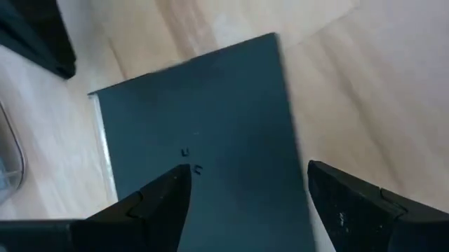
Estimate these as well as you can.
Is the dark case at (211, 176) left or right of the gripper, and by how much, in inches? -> Left 0.7 inches
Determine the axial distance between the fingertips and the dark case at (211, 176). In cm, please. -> 2.0 centimeters
